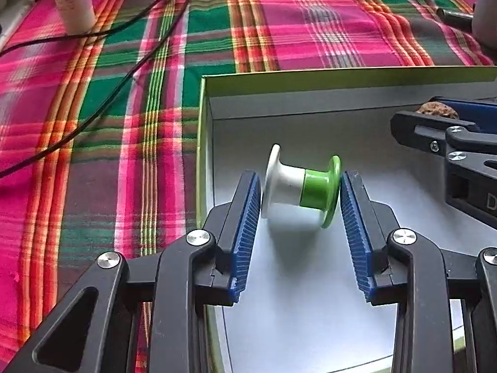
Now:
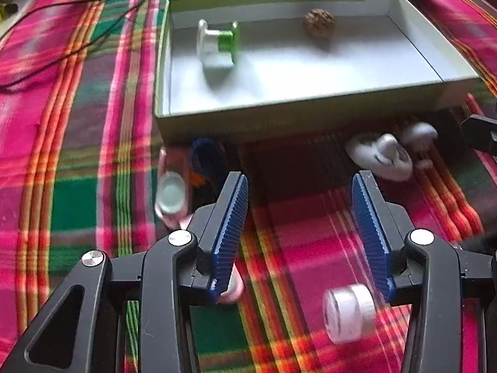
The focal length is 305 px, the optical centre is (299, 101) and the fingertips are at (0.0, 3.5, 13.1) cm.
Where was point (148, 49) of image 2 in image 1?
[170, 158]
